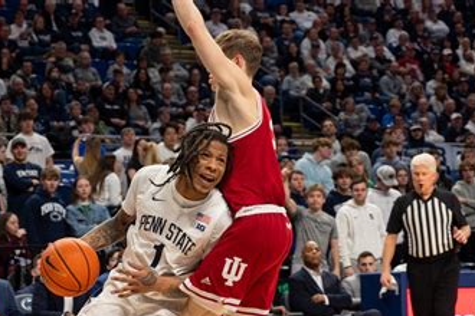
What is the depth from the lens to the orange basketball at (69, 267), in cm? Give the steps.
Opposite edges: (38, 267), (100, 267)
True span across the line of sight ≈ 29.9 cm
Span in pixels = 100 - 38 = 62 px
Focal length ≈ 1300 px
Distance = focal length × true span / span in pixels = 1300 × 29.9 / 62 = 626.9 cm
